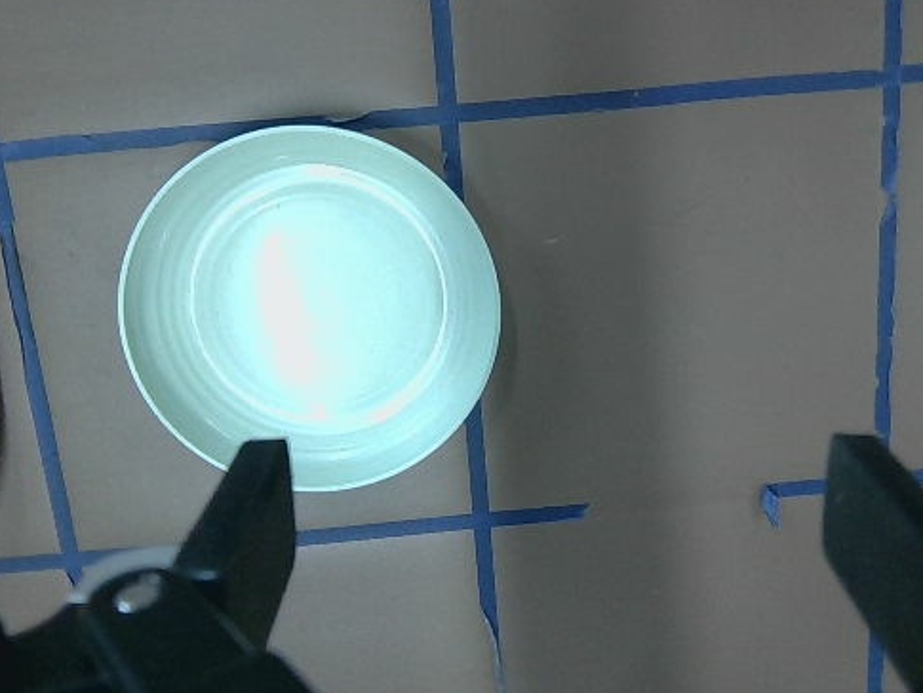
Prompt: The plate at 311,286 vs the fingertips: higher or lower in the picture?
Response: The plate at 311,286 is higher in the picture.

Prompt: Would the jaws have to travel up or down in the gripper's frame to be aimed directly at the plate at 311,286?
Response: Shift down.

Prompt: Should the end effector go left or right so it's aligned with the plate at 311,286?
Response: The plate at 311,286? left.

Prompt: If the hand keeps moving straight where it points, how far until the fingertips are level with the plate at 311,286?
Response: 0.317 m or so.

